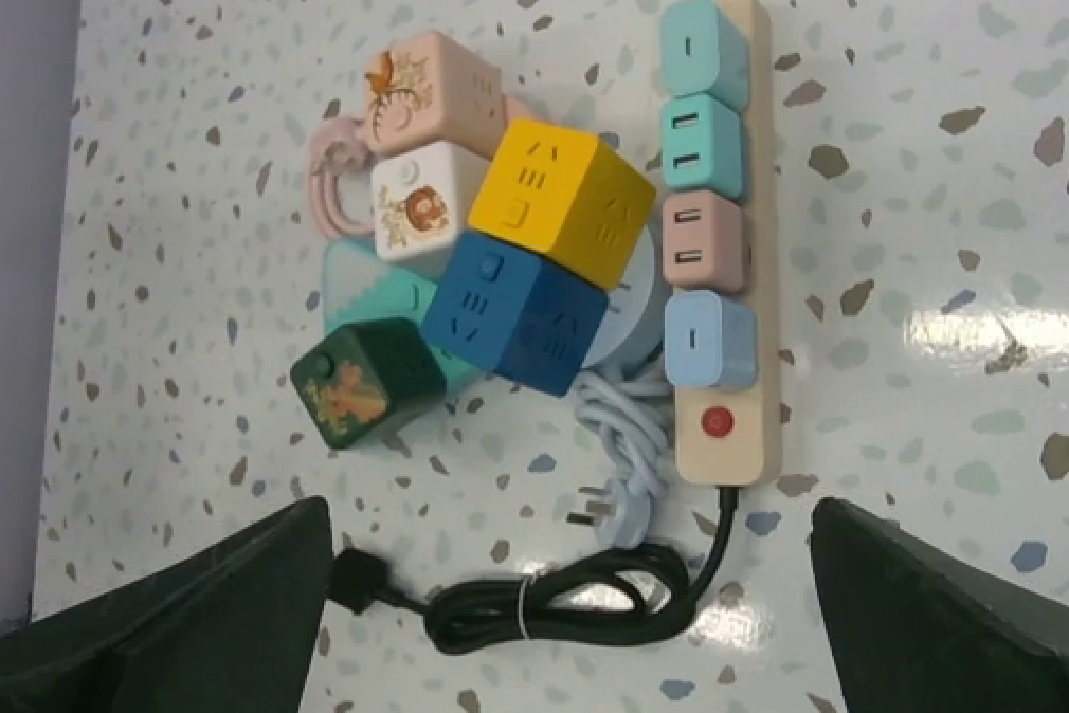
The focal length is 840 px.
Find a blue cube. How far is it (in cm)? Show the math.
Position in the image: (521, 318)
Edges: (441, 282), (587, 346)
Size in the image = sqrt((587 - 441)^2 + (346 - 282)^2) = 159 px
Actual size ≈ 7.9 cm
Distance = focal length * actual size / size in the image = 840 * 7.9 / 159 = 41.7 cm
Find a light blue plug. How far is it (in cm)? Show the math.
Position in the image: (710, 328)
Edges: (711, 290), (711, 386)
Size in the image = 386 - 290 = 96 px
Actual size ≈ 4.2 cm
Distance = focal length * actual size / size in the image = 840 * 4.2 / 96 = 36.8 cm
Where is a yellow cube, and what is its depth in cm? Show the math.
Position in the image: (564, 199)
Edges: (494, 162), (637, 230)
Size in the image = sqrt((637 - 494)^2 + (230 - 162)^2) = 158 px
Actual size ≈ 7.8 cm
Distance = focal length * actual size / size in the image = 840 * 7.8 / 158 = 41.5 cm
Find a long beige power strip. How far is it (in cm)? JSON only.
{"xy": [746, 455], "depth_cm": 40.3}
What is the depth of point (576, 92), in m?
0.488
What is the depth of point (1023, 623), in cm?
8.8
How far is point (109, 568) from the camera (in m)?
0.711
